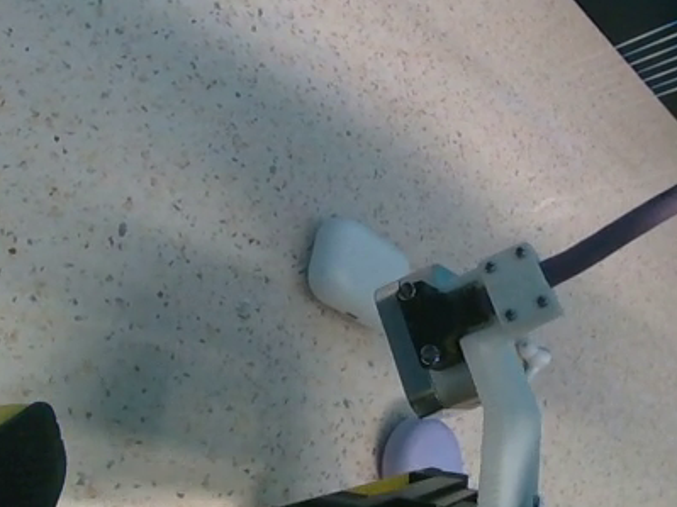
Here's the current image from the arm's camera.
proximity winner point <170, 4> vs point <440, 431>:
point <170, 4>
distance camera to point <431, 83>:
43.1cm
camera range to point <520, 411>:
17.7cm
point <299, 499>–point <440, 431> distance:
8.3cm
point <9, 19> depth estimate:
24.2cm
